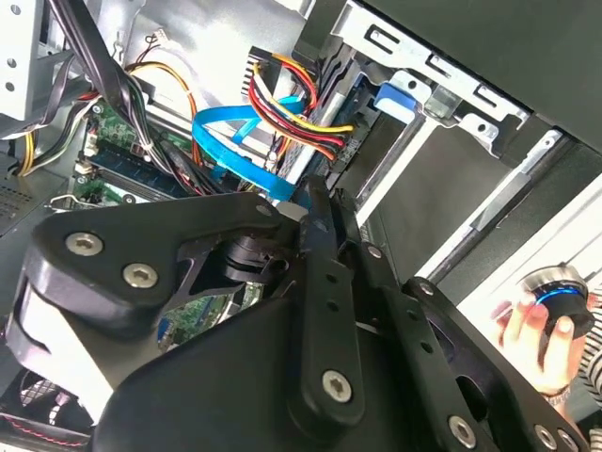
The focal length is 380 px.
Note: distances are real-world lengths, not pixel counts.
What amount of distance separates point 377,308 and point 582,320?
1.263 feet

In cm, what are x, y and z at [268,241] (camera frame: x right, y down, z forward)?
(-0.9, 0.5, 11.2)

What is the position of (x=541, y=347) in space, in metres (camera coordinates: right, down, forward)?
(0.248, 0.126, 0.378)

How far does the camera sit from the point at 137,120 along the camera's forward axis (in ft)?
0.76

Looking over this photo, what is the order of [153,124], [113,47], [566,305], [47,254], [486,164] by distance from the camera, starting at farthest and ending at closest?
[566,305], [153,124], [113,47], [486,164], [47,254]

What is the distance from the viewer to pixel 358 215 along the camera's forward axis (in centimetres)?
18.4

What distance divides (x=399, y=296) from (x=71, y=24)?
0.588 ft

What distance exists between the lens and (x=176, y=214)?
0.09 m

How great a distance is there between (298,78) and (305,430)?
0.18 meters

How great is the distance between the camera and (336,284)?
91 millimetres

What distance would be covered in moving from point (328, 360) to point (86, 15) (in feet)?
0.60

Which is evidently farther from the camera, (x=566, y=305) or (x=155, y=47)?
(x=566, y=305)

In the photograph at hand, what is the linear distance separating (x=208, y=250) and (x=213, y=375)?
0.04 m

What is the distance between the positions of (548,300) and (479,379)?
35.6 centimetres

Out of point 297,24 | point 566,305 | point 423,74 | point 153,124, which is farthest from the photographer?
point 566,305

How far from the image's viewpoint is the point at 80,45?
0.17 meters

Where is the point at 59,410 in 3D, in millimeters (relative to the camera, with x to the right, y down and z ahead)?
(-205, 159, 316)

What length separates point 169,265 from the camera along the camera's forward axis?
0.08 meters

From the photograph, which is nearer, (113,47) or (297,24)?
(113,47)

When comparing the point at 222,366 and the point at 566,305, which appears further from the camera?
the point at 566,305

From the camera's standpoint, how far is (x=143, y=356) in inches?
2.66

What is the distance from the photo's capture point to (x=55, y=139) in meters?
0.32

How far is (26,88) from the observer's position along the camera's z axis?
149 millimetres
